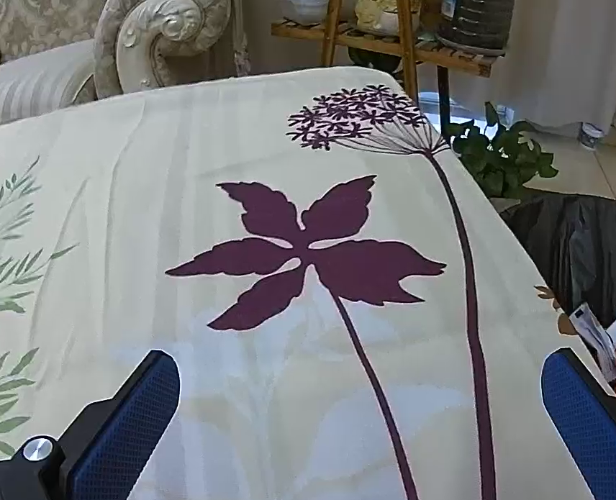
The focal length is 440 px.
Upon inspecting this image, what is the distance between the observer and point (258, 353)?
0.610 ft

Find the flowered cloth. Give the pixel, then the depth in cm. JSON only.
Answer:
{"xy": [188, 228], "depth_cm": 24.9}

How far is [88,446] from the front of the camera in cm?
6.7

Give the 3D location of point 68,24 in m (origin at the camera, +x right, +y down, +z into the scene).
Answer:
(-0.873, -0.773, 1.256)

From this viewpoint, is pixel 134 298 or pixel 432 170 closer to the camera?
pixel 134 298

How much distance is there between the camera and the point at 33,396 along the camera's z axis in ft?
0.56

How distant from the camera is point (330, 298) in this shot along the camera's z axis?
0.670ft

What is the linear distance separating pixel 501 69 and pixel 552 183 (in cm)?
46.7

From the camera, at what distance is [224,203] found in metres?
0.27

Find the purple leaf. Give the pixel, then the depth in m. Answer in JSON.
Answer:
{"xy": [369, 268], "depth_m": 0.215}

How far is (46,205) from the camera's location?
10.96 inches

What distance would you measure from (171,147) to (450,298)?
0.23 metres

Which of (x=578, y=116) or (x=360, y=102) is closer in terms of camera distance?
(x=360, y=102)

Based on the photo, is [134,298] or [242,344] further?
[134,298]

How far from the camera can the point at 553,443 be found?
0.14 meters

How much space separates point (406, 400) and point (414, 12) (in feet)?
3.13

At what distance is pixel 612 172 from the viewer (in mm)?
1357

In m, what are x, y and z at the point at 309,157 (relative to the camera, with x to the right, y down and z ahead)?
(0.000, -0.061, 0.293)
